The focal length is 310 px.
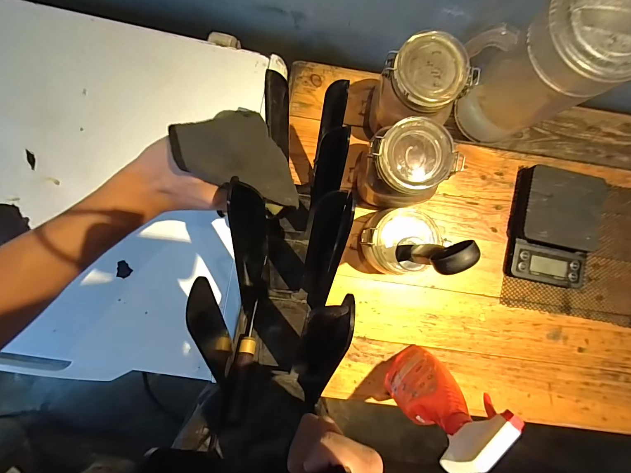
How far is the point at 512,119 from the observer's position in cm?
48.1

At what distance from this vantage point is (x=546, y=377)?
54.2 cm

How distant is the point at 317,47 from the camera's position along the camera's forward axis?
542mm

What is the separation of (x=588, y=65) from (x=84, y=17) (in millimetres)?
664

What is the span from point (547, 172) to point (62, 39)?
0.789 metres

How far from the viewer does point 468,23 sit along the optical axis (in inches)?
17.46

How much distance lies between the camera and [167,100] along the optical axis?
48.0cm

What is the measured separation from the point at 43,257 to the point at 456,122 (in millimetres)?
600

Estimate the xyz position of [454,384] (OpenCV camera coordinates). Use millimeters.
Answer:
(193, 205, 429)

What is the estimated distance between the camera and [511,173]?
551mm

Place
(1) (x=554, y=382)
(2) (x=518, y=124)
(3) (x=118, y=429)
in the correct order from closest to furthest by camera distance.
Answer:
1. (2) (x=518, y=124)
2. (1) (x=554, y=382)
3. (3) (x=118, y=429)

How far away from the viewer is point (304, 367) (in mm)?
345

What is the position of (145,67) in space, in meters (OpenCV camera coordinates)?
(-0.261, -0.260, 0.476)

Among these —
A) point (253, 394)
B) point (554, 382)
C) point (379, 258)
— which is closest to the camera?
point (253, 394)

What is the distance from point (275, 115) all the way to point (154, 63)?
0.761 ft

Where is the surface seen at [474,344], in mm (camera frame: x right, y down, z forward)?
(275, 186, 537)

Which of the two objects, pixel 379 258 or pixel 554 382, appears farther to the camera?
pixel 554 382

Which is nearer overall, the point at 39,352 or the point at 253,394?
the point at 253,394

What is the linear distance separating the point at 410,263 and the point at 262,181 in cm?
23.7

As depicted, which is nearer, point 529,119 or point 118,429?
point 529,119

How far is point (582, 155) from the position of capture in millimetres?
552

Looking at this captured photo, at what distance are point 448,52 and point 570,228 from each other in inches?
13.99

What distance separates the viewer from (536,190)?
513 millimetres
